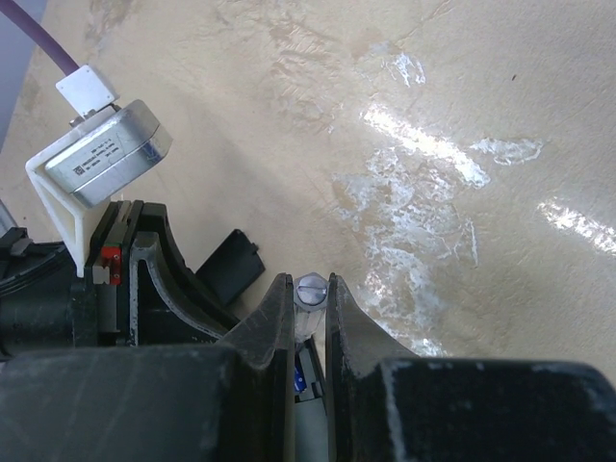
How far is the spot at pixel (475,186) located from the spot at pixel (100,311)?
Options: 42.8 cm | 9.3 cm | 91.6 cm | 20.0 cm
20.0 cm
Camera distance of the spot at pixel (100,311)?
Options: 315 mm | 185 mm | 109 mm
185 mm
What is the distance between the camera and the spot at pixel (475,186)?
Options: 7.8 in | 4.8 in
7.8 in
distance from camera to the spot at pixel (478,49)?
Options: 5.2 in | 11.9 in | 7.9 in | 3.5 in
7.9 in
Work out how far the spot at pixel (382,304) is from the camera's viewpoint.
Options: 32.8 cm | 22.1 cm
22.1 cm
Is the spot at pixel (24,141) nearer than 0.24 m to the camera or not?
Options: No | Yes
No
